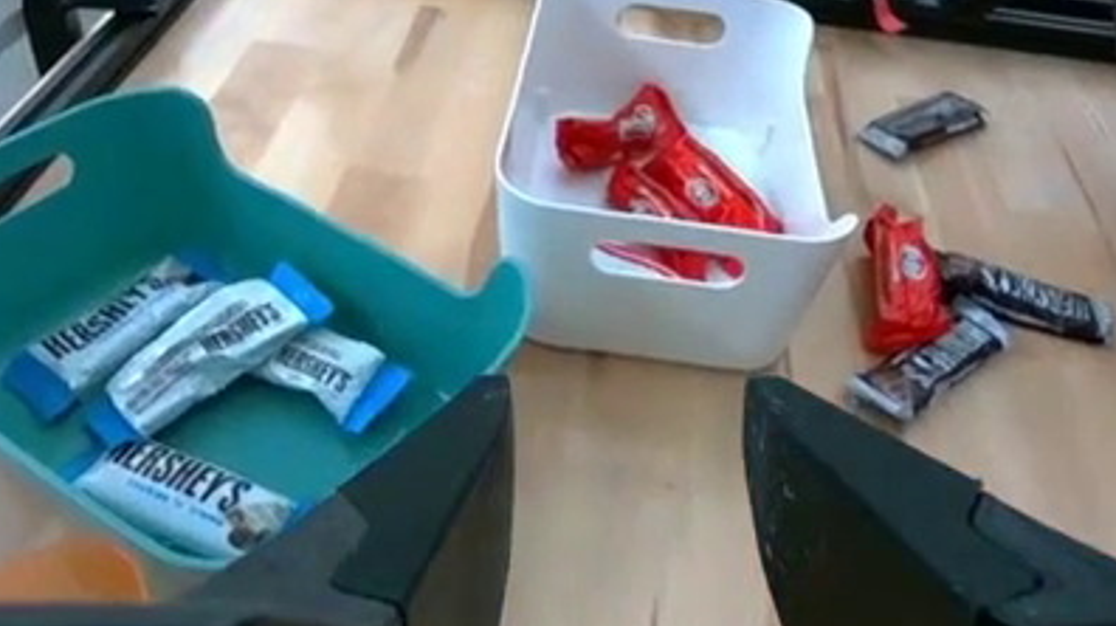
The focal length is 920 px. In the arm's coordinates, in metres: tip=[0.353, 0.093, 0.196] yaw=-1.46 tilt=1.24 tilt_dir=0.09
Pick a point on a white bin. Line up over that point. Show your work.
White bin: at (658, 291)
Where the gripper would land: below the picture
Gap right in the picture: about 0.040 m
Gap up in the picture: about 0.190 m
Picture right, in the arm's axes = (cos(yaw), sin(yaw)) = (cos(-1.46), sin(-1.46)) = (0.111, -0.994)
Picture up, in the arm's axes = (-sin(yaw), cos(yaw)) = (0.994, 0.111)
Move = gap right * picture right + gap up * picture up = 0.040 * (0.111, -0.994) + 0.190 * (0.994, 0.111) = (0.193, -0.019) m
Goal = tip + move = (0.353, 0.093) + (0.193, -0.019) = (0.546, 0.074) m
Length of the move = sqrt(0.193^2 + (-0.019)^2) = 0.194 m
Lined up before the move (within 0.02 m)? 0.194 >= 0.02, so no
